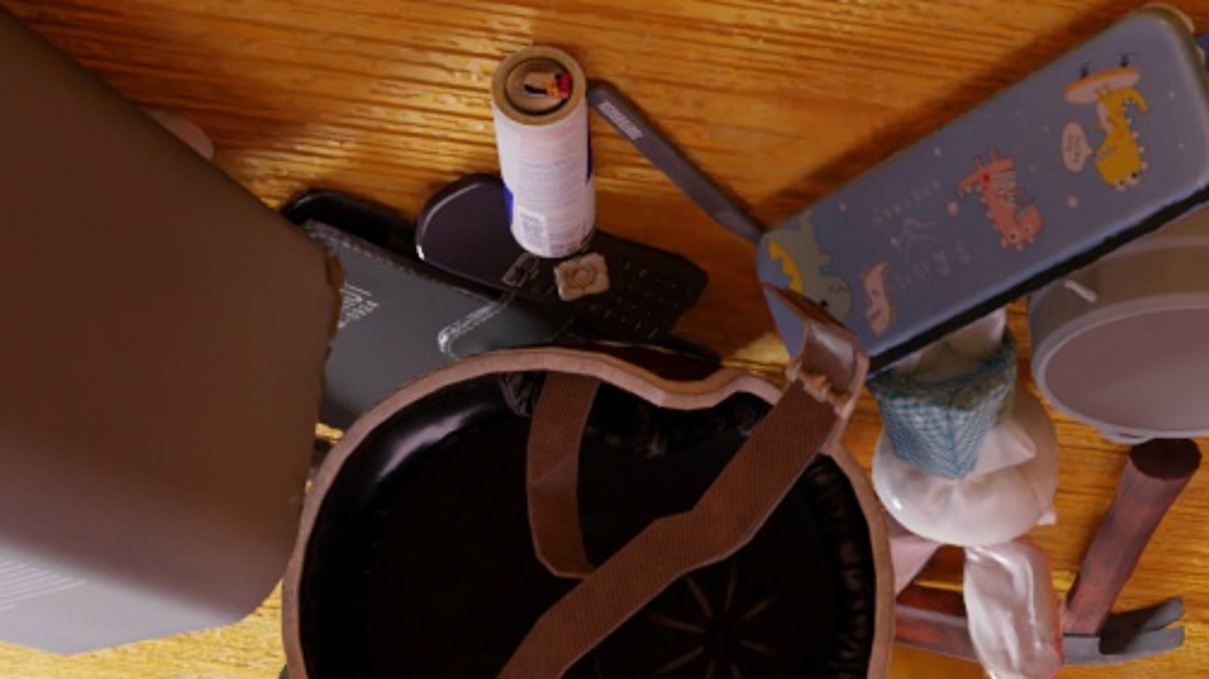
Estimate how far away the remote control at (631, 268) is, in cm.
86.1
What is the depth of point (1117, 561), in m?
1.104
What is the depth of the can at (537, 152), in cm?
78.2
